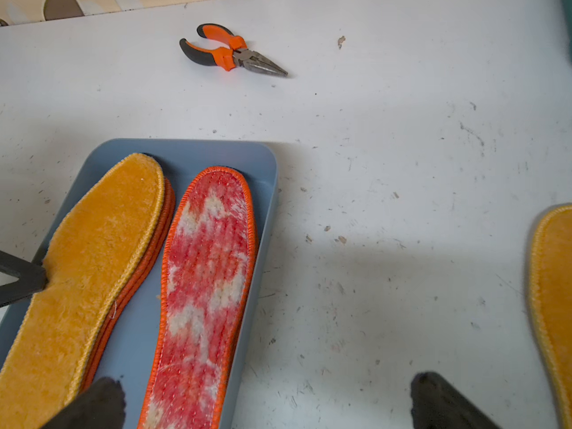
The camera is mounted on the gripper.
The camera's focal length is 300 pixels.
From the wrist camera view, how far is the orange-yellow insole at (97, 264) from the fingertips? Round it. From the end effector fingertips to the orange-yellow insole at (97, 264) it is 20 centimeters.
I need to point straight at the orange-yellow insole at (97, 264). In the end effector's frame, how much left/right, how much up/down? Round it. To line the gripper up with the orange-yellow insole at (97, 264) in its own frame, it should move 13 centimeters left and 5 centimeters down.
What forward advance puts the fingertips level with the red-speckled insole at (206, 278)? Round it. The red-speckled insole at (206, 278) lies ahead of the gripper tips, along the gripper axis, by 12 centimeters.
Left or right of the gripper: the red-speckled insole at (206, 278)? In this image, the red-speckled insole at (206, 278) sits on the gripper's left.
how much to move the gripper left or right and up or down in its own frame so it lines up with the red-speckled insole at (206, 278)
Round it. The sideways and vertical offset from the gripper's axis to the red-speckled insole at (206, 278) is 4 centimeters left and 4 centimeters down.
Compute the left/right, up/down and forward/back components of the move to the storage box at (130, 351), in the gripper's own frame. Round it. In the gripper's own frame, the offset from the fingertips to the storage box at (130, 351) is 10 centimeters left, 10 centimeters down and 10 centimeters forward.
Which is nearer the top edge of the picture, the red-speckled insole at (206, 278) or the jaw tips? The red-speckled insole at (206, 278) is nearer the top of the picture than the jaw tips.
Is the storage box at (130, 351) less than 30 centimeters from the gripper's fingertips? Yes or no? yes
